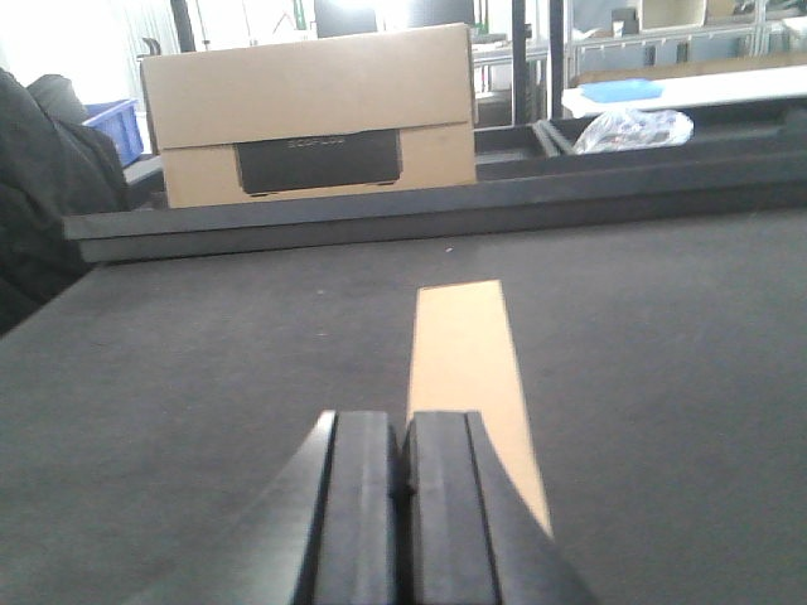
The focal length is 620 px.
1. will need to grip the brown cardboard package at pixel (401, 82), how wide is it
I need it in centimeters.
22.2 cm
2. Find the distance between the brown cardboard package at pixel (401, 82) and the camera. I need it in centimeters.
90.0 cm
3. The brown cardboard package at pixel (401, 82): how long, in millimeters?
470 mm
